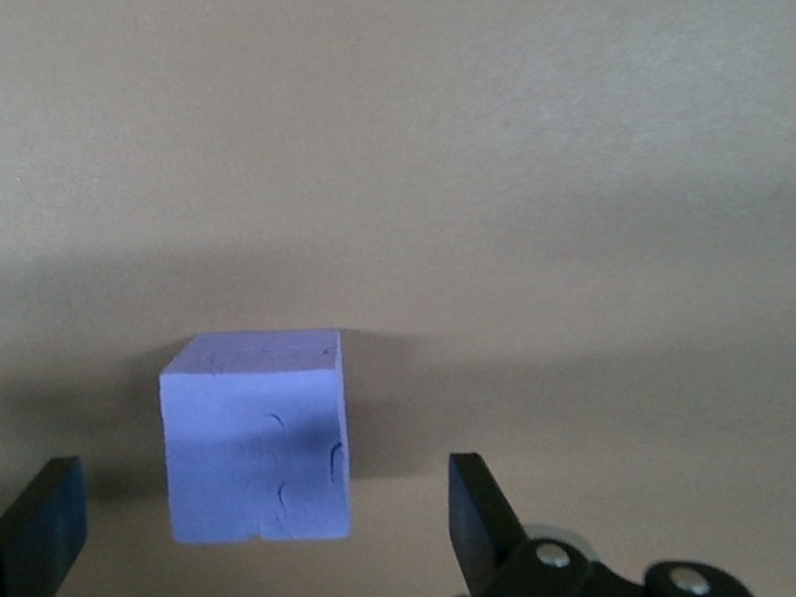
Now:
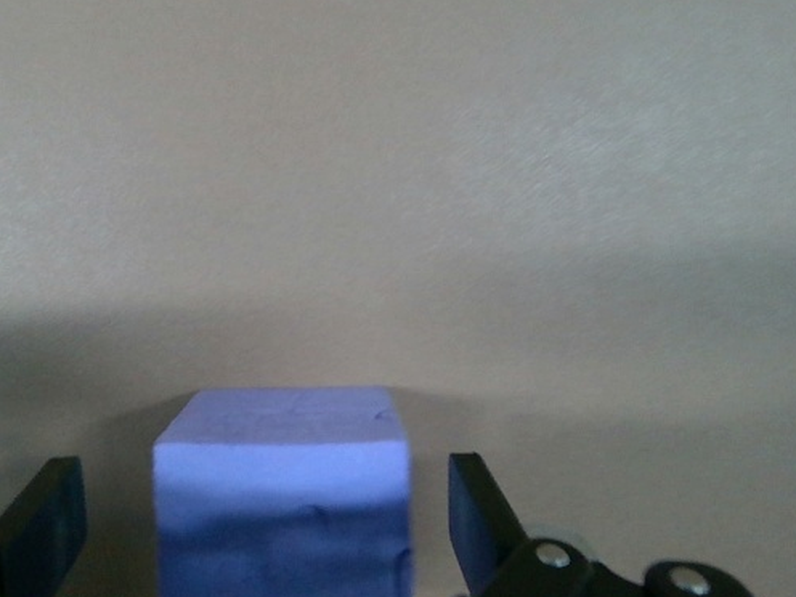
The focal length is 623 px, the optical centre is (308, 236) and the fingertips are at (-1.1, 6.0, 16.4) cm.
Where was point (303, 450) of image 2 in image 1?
[265, 376]
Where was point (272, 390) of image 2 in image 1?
[251, 333]
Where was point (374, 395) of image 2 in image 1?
[327, 335]
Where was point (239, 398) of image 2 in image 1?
[226, 340]
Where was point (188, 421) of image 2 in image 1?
[185, 357]
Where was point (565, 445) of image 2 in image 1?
[483, 373]
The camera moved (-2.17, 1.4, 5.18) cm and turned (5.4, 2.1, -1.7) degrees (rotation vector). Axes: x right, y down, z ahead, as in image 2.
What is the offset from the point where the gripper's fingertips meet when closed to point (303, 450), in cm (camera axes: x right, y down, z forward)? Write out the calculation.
Same point in image 1: (265, 376)
Lens distortion: small
Without the rotation = (265, 376) rotated by (-5.4, -2.1, 1.7) degrees = (235, 438)
Disparity in x = 235 - 303 = -68 px
Pixels from centre = 235 - 308 = -73 px
Depth = (focal length × move right - pixels from centre × move ahead) / disparity = (623 × (-2.17) - (-73) × 5.18) / (-68) = (-1351.91 - (-378.14)) / (-68) = -973.77 / (-68) = 14.3 cm
Right of the camera = (x - centre x) × depth / focal length = (303 - 308) × 14.3 / 623 = -0.1 cm
Down from the camera = (y - centre y) × depth / focal length = (450 - 236) × 14.3 / 623 = 4.9 cm
Offset = (right, down, depth) - fingertips = (-0.1, 4.9, 14.3) - (-1.1, 6.0, 16.4) = (1.0, -1.1, -2.1) cm
If I closed now, would that point be between the fingertips? maybe
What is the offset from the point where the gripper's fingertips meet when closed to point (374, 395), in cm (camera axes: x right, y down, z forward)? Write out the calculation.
Same point in image 1: (327, 335)
Lens distortion: small
Without the rotation = (327, 335) rotated by (-5.4, -2.1, 1.7) degrees = (300, 396)
Disparity in x = 300 - 374 = -74 px
Pixels from centre = 300 - 308 = -8 px
Depth = (focal length × move right - pixels from centre × move ahead) / disparity = (623 × (-2.17) - (-8) × 5.18) / (-74) = (-1351.91 - (-41.44)) / (-74) = -1310.47 / (-74) = 17.7 cm
Right of the camera = (x - centre x) × depth / focal length = (374 - 308) × 17.7 / 623 = 1.9 cm
Down from the camera = (y - centre y) × depth / focal length = (395 - 236) × 17.7 / 623 = 4.5 cm
Offset = (right, down, depth) - fingertips = (1.9, 4.5, 17.7) - (-1.1, 6.0, 16.4) = (3.0, -1.5, 1.3) cm
If I closed now, would that point be between the fingertips? maybe
